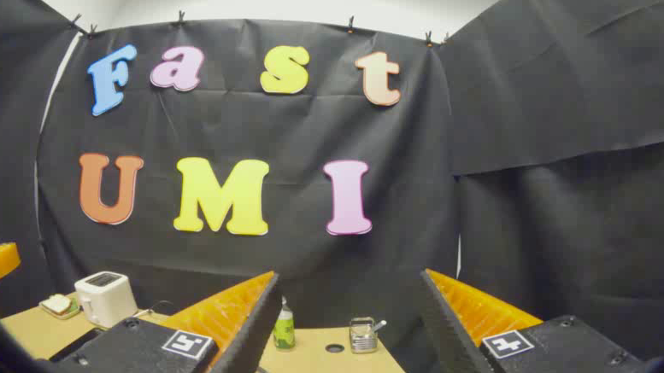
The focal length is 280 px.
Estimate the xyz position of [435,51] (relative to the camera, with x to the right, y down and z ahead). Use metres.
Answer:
(0.488, -0.726, 1.098)

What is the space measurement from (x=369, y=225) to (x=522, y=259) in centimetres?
55.7

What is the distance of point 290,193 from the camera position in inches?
38.99

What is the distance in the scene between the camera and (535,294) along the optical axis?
572 millimetres

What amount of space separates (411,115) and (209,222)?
2.985 feet

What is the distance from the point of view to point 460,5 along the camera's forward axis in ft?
4.136

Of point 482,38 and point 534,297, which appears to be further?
point 482,38

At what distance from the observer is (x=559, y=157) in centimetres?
52.8

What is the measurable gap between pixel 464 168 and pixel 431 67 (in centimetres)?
55.8

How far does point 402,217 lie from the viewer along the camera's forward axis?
3.355ft

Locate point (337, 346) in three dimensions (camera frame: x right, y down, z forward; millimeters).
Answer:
(8, 549, 699)

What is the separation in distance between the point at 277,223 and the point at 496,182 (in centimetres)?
77.4

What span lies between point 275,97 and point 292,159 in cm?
29.0

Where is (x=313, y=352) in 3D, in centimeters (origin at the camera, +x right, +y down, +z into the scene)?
(-6.2, 54.7, 66.5)

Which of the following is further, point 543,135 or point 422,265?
point 422,265

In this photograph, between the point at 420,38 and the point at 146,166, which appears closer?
the point at 146,166

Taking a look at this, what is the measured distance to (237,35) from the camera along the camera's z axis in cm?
98.9

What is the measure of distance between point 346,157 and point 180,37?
95.2cm

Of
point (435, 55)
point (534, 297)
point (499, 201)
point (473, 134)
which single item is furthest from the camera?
point (435, 55)

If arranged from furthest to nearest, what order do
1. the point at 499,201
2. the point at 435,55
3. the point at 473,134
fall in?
the point at 435,55 > the point at 473,134 > the point at 499,201

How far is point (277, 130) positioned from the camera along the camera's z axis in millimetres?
1004

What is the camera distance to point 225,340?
3.46 inches

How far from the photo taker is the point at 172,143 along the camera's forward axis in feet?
2.948
